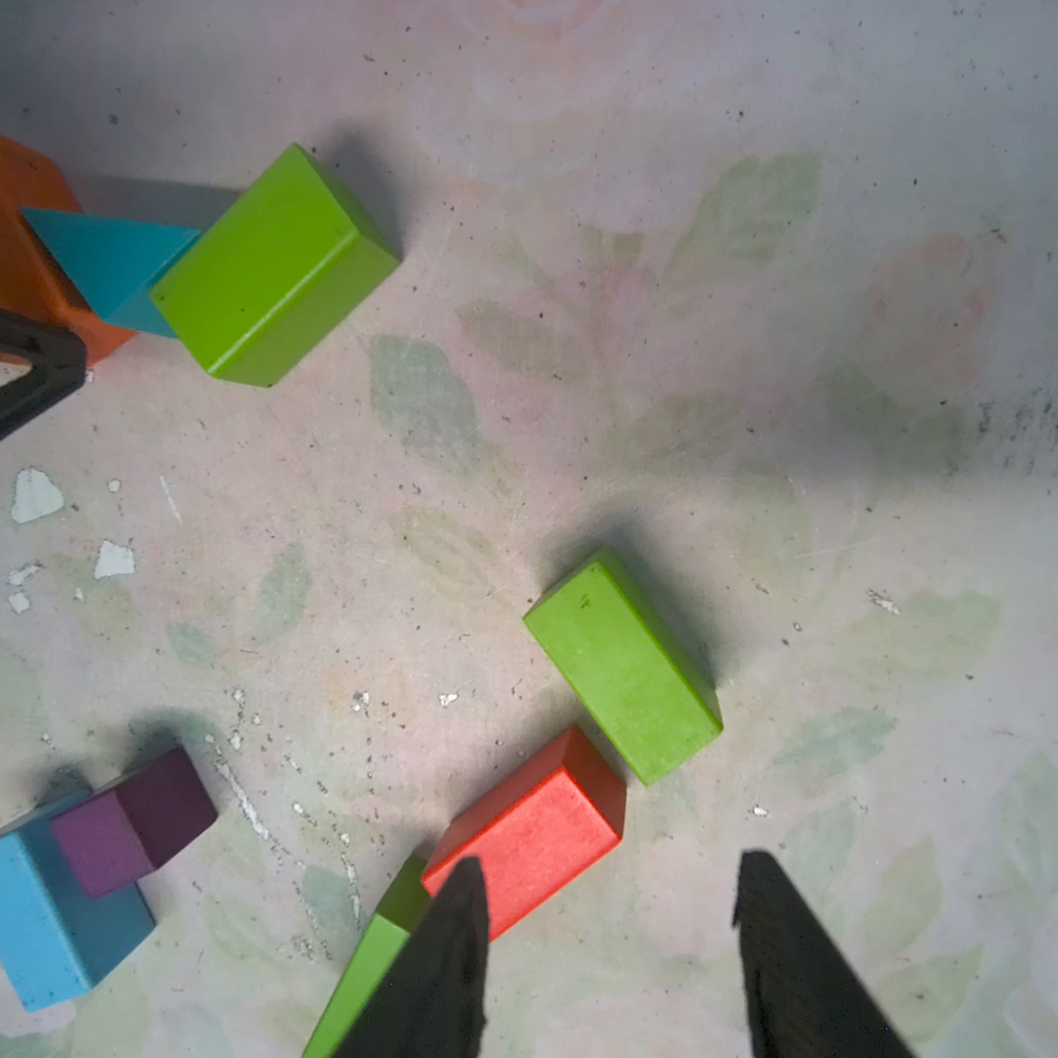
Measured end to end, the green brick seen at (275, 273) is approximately 63 millimetres.
